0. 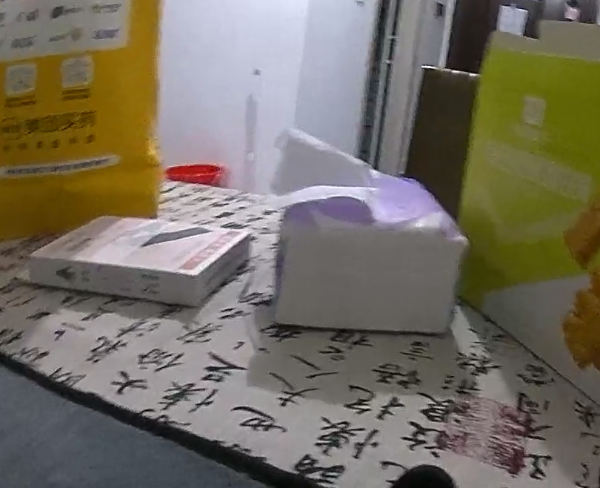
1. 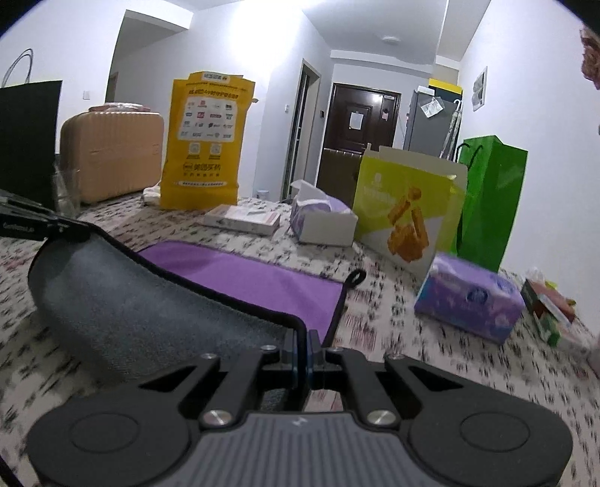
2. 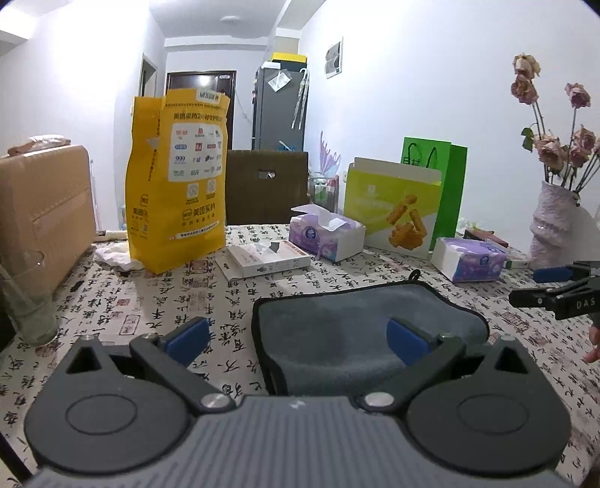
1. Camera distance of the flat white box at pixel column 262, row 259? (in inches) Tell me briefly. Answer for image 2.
18.7 in or so.
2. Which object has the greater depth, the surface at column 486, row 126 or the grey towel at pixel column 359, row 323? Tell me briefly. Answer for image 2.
The surface at column 486, row 126.
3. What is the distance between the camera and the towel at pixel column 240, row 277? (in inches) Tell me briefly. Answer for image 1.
The depth is 13.0 in.
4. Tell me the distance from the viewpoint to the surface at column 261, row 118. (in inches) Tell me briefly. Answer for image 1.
The camera is 99.9 in from the surface at column 261, row 118.
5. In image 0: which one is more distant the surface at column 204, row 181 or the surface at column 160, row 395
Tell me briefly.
The surface at column 204, row 181 is farther.
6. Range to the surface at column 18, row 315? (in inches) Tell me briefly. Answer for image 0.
Depth: 12.1 in.
